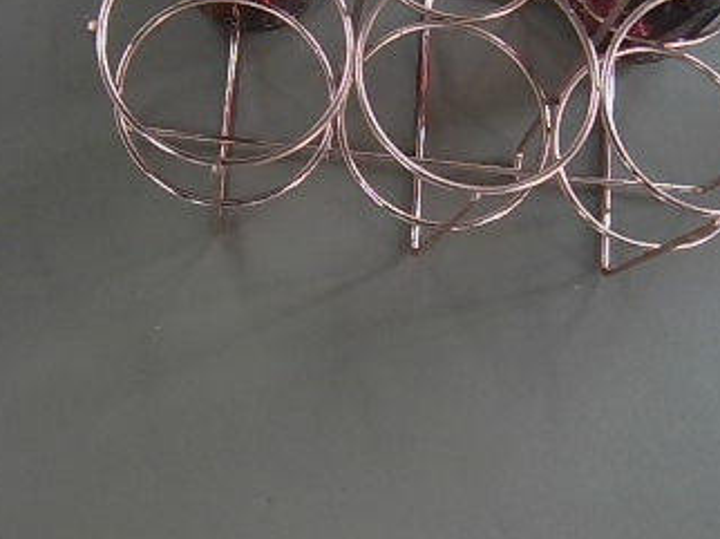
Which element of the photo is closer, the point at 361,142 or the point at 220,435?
the point at 220,435

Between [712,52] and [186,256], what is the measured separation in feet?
0.881

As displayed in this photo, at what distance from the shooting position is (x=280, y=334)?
0.451m

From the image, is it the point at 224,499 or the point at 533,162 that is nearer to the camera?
the point at 224,499

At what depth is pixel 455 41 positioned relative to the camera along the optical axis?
1.601ft

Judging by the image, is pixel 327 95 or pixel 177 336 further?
pixel 327 95

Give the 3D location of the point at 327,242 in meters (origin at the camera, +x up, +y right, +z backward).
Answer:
(0.012, -0.014, -0.462)

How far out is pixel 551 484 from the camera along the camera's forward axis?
45.4cm

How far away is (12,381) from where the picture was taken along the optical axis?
43.2 cm

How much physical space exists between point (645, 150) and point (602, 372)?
107mm

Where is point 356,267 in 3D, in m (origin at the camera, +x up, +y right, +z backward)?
(0.001, -0.002, -0.461)

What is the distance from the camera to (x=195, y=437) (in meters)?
0.438

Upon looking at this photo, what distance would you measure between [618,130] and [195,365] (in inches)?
8.80

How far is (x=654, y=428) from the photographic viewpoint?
0.465m

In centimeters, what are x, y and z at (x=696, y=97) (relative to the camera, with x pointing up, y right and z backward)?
(8.2, 16.0, -49.9)

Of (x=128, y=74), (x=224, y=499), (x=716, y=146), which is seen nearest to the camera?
(x=224, y=499)

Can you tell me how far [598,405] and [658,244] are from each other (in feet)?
0.266

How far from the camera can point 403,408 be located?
0.452 metres

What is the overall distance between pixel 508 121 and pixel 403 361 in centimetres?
12.2

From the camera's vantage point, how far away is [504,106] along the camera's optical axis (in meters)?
0.484

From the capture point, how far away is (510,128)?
19.01 inches

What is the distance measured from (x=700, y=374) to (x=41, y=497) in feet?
0.963

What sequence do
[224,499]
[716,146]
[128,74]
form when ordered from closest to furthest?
1. [224,499]
2. [128,74]
3. [716,146]
